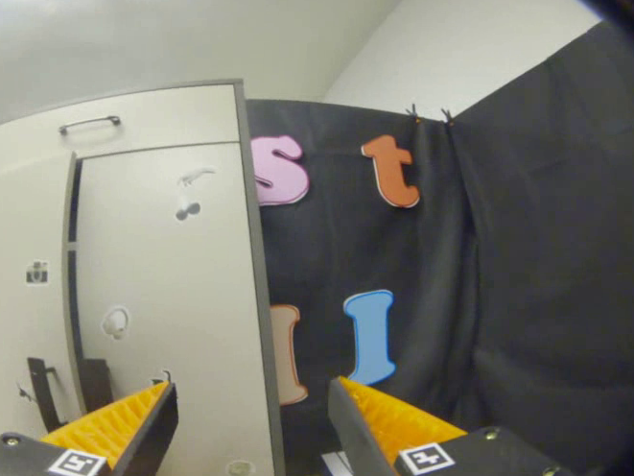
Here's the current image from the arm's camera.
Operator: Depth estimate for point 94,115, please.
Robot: 0.368 meters
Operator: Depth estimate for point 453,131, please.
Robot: 0.938 meters
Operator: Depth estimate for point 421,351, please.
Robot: 0.806 meters
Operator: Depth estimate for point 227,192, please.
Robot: 0.406 meters
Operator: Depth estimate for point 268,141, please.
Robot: 0.802 meters
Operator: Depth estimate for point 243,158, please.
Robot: 0.426 meters
